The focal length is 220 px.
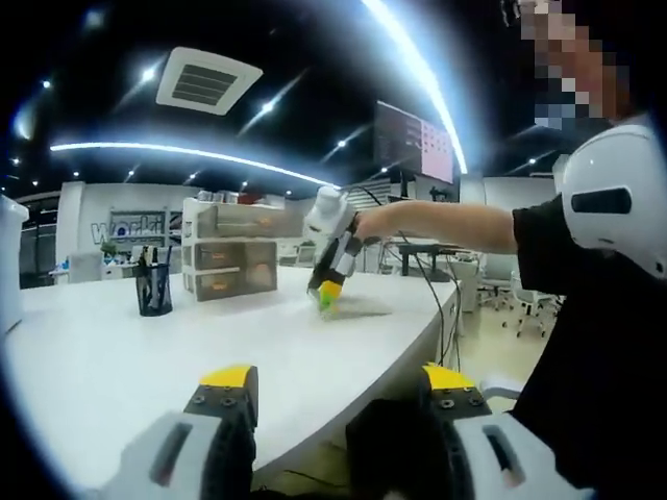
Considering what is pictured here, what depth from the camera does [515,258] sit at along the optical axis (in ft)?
10.250

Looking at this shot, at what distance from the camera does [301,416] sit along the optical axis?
133 millimetres

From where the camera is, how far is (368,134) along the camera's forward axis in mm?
3277

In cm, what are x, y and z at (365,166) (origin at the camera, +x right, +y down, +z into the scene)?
(61.2, -220.4, 456.8)

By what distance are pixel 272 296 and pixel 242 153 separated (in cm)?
405.7

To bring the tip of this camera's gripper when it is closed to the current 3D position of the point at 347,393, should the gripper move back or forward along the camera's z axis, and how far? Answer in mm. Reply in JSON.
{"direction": "forward", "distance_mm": 41}

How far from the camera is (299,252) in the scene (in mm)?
4150

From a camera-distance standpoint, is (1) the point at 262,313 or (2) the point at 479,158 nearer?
(1) the point at 262,313

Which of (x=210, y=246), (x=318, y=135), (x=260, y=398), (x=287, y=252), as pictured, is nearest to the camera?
(x=260, y=398)

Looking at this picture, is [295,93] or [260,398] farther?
[295,93]

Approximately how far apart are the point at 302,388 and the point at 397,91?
10.105 ft

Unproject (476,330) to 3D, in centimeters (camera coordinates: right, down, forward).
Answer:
(151.7, 72.5, 198.1)

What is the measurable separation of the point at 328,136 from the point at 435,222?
3693mm

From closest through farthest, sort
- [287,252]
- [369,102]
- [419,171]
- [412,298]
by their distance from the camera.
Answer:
1. [412,298]
2. [419,171]
3. [369,102]
4. [287,252]

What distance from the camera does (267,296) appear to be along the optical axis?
1.732ft

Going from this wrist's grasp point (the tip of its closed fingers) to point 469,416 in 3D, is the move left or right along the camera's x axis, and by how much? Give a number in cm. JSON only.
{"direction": "right", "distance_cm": 5.0}

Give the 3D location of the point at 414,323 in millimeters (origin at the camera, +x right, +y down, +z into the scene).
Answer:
(125, 97, 338)

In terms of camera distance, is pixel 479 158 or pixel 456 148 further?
pixel 479 158

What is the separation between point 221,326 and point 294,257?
3794 millimetres

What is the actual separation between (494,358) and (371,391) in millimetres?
1843

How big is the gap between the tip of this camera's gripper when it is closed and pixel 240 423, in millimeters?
75

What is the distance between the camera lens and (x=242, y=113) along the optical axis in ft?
7.674

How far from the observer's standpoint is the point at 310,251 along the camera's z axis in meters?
4.292

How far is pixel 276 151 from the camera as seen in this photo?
12.048 ft

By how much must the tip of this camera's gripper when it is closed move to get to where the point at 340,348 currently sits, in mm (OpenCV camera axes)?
(5, 52, 131)

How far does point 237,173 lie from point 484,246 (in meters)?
5.290

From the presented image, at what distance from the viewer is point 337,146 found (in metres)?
3.652
